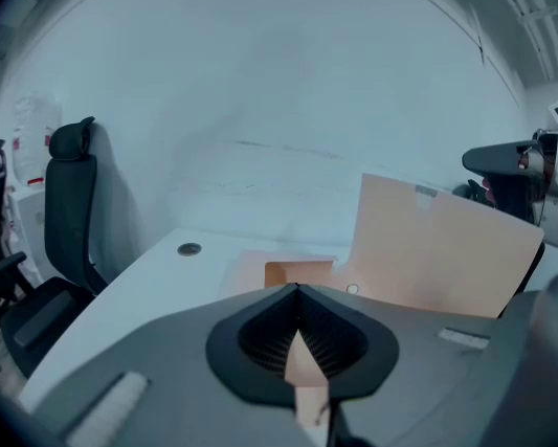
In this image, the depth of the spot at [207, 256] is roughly 44.1 cm.
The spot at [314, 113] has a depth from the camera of 42.0 cm.
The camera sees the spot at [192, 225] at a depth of 56.6 cm.
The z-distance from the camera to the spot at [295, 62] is 35.3 cm.
